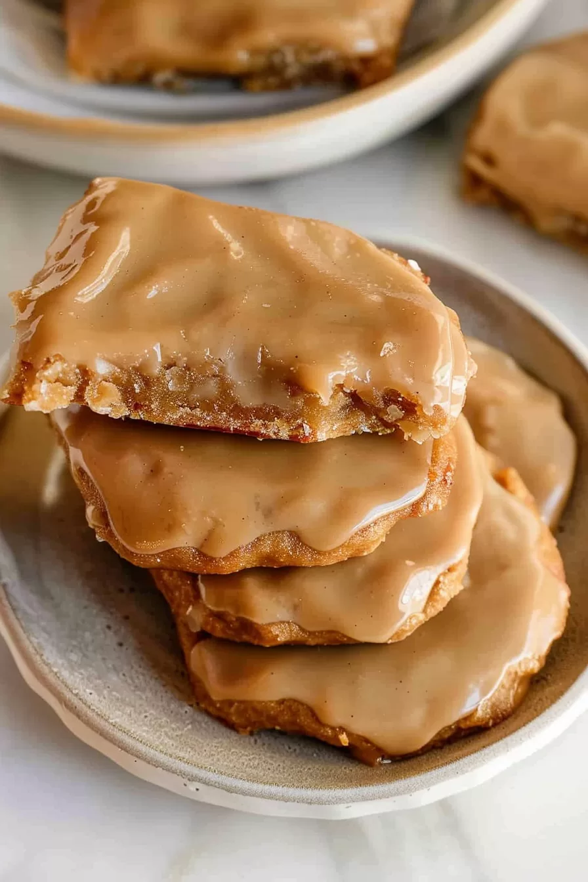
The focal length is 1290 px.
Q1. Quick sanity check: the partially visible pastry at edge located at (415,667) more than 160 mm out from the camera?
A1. Yes

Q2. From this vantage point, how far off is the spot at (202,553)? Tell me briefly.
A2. It's 212 mm away.

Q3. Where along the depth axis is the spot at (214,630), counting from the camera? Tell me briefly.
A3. Around 223 mm.

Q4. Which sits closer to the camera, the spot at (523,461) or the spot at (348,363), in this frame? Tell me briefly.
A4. Should be the spot at (348,363).

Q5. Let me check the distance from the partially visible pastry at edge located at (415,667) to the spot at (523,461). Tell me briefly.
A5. Around 55 mm.

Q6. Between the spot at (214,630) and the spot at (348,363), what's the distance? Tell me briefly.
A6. 53 mm or so.

